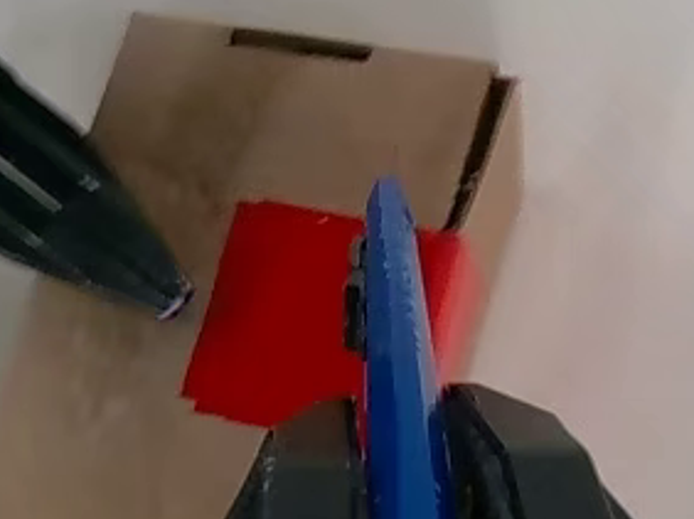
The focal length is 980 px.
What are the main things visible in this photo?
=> cardboard box, red sheet-like patch, long blue tool, dark gripper parts
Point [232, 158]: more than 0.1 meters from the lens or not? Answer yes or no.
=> Yes.
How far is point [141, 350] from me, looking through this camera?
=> ~0.192 meters.
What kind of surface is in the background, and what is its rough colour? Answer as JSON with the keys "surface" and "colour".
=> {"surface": "plain, smooth surface", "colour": "whitish"}
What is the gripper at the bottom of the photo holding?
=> a long, thin blue tool, like a cutter
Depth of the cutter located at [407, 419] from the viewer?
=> ~0.081 meters.
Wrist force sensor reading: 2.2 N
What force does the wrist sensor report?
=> 2.2 N
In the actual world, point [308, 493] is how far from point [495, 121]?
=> ~0.135 meters.
